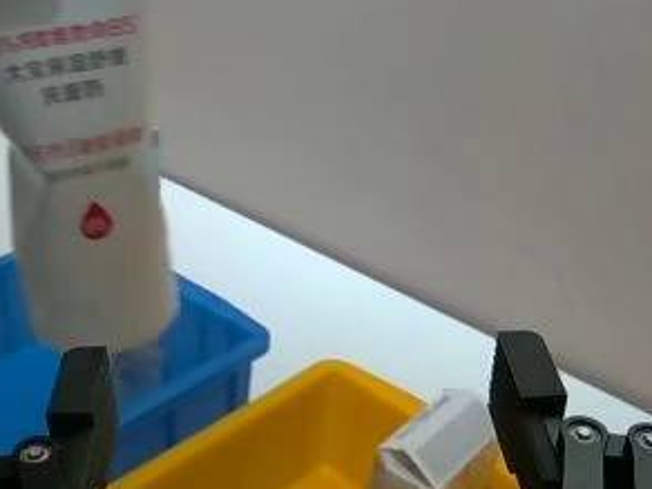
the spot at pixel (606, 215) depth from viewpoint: 58 cm
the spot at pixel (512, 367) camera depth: 17 cm
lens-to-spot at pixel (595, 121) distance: 56 cm
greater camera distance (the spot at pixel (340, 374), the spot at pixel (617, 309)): the spot at pixel (617, 309)
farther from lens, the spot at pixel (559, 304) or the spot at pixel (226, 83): the spot at pixel (226, 83)
